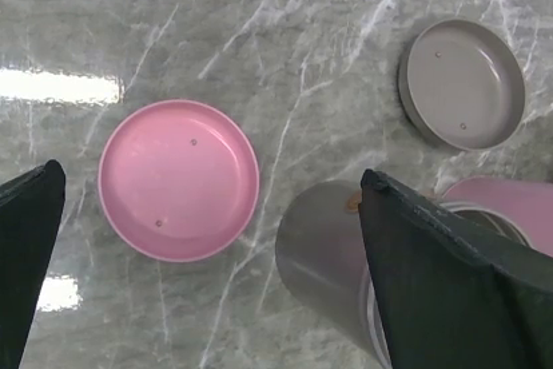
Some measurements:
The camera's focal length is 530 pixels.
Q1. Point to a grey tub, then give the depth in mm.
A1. 326,262, 326 millimetres

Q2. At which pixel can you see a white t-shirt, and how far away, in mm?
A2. I can't see the white t-shirt here.

